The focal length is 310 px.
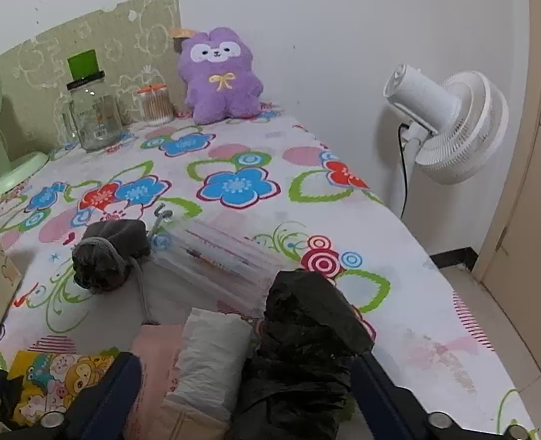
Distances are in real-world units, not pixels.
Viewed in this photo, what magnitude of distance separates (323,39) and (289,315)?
2.215 ft

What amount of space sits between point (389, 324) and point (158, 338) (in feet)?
0.44

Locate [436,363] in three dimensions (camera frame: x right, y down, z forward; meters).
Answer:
(0.094, 0.073, 0.138)

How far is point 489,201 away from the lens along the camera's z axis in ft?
3.25

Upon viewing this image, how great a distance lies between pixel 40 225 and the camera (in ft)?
0.95

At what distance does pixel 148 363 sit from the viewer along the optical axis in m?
0.14

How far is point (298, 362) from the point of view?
118 millimetres

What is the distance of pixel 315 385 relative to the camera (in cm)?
11.2

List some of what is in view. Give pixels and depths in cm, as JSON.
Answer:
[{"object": "pink pack", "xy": [153, 382], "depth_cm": 12.7}, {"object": "crumpled black plastic bag", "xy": [298, 382], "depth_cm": 11.4}]

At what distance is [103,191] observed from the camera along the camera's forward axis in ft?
1.10

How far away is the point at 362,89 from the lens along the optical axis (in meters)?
0.69

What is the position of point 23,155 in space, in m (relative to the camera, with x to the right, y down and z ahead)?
(-0.581, -0.188, 0.555)

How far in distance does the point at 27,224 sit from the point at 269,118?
406 mm

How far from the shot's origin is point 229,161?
1.179 ft

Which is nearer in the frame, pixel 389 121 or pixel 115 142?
pixel 115 142

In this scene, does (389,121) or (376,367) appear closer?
(376,367)

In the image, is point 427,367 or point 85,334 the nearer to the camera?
point 427,367

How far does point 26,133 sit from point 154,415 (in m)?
0.73
